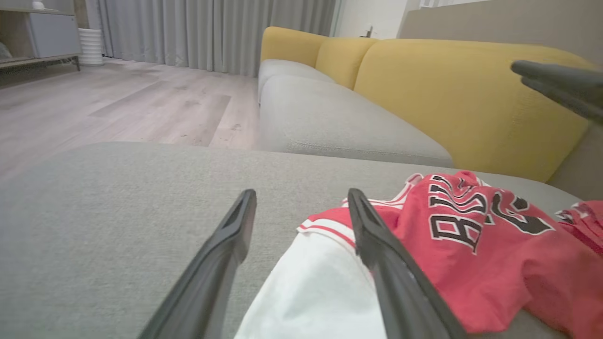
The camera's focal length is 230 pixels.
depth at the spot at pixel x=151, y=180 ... 270 mm
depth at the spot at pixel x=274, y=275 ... 177 mm
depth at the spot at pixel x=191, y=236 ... 202 mm
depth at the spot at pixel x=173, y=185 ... 264 mm
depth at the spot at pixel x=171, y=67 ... 2990 mm
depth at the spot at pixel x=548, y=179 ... 693 mm
